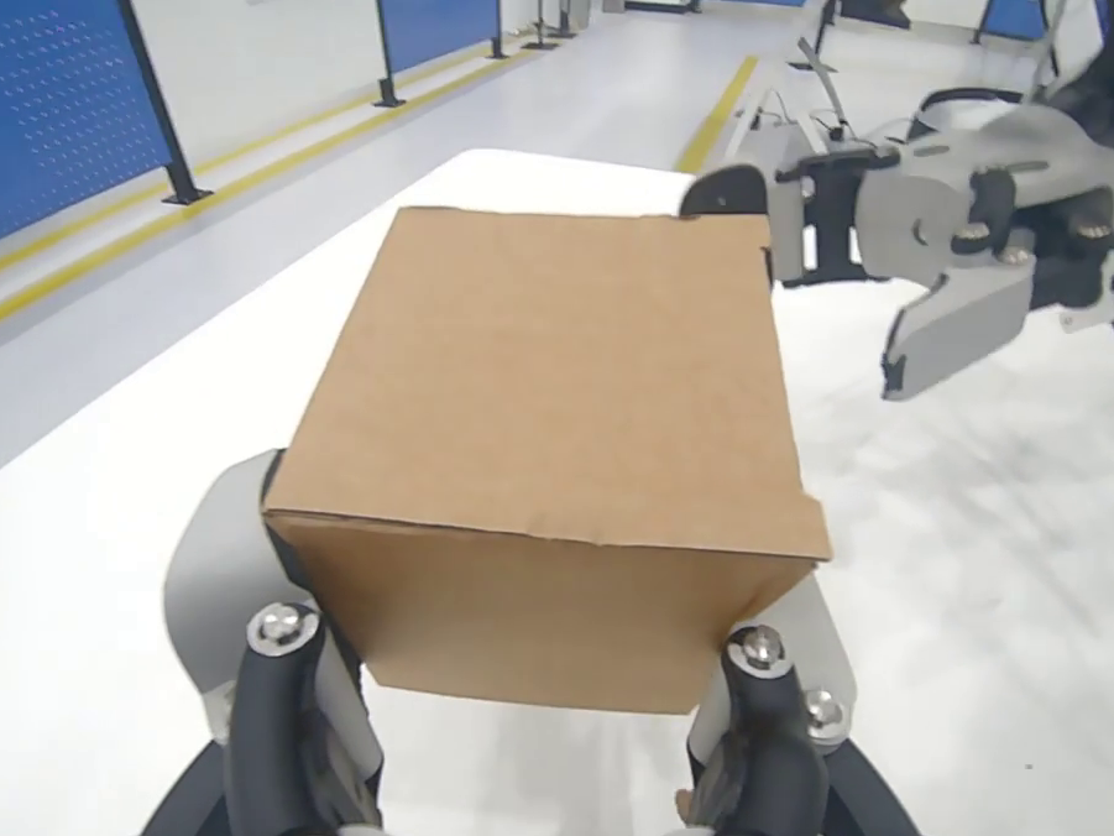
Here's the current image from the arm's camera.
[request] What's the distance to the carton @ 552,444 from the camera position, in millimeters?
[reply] approximately 89 mm
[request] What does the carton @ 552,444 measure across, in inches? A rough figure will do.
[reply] approximately 3 in
